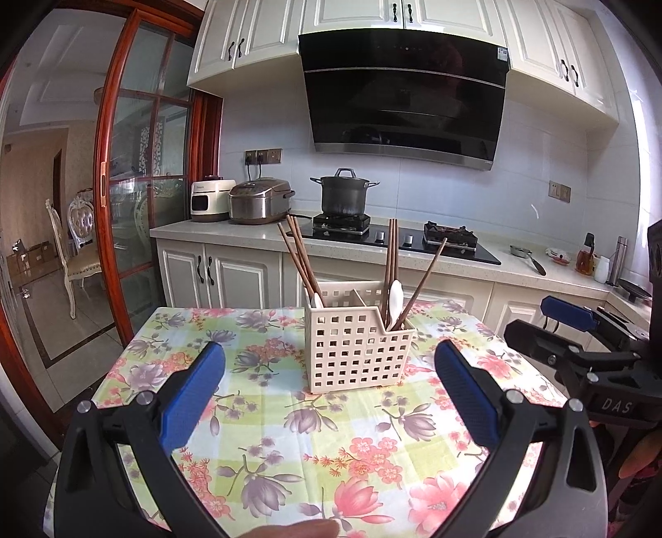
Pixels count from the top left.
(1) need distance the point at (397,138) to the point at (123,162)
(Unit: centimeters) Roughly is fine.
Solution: 141cm
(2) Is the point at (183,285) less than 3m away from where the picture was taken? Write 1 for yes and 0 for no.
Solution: 1
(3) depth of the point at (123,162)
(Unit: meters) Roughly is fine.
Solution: 0.92m
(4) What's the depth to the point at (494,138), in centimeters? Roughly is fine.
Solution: 87cm
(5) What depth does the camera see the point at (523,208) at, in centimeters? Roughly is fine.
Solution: 106cm
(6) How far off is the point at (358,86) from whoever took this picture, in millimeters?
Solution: 904mm
